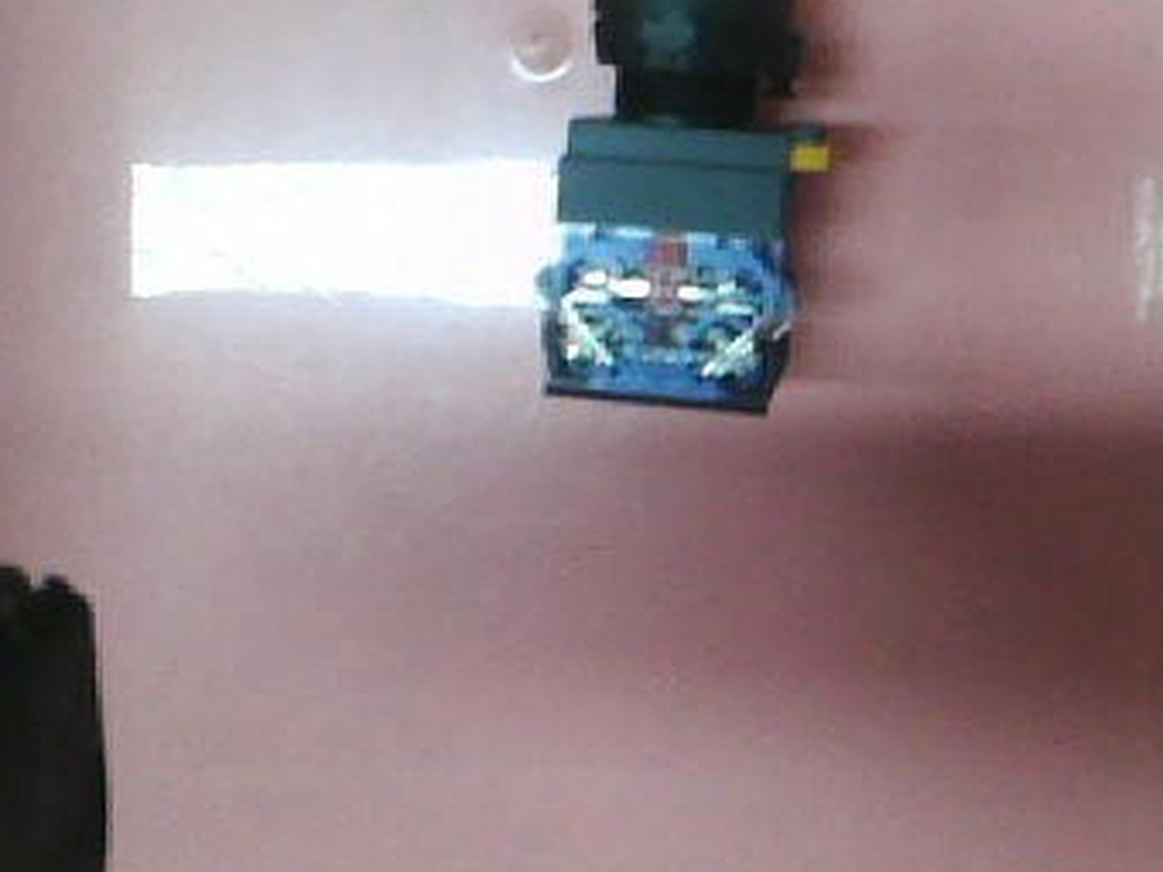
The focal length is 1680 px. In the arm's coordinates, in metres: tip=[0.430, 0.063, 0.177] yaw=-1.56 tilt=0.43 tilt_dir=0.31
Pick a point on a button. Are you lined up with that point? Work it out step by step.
Button: at (682, 138)
Going straight down, the gripper lands at: (770, 462)
Error right in the image: about -0.009 m
Error up in the image: about 0.049 m
Image right, in the arm's axes = (cos(yaw), sin(yaw)) = (cos(-1.56), sin(-1.56)) = (0.011, -1.000)
Image up, in the arm's axes = (-sin(yaw), cos(yaw)) = (1.000, 0.011)
Move = error right * image right + error up * image up = -0.009 * (0.011, -1.000) + 0.049 * (1.000, 0.011) = (0.049, 0.010) m
Goal = tip + move = (0.430, 0.063) + (0.049, 0.010) = (0.479, 0.073) m
Length of the move = sqrt(0.049^2 + 0.010^2) = 0.050 m
Lined up (within 0.02 m)? 0.050 >= 0.02, so no
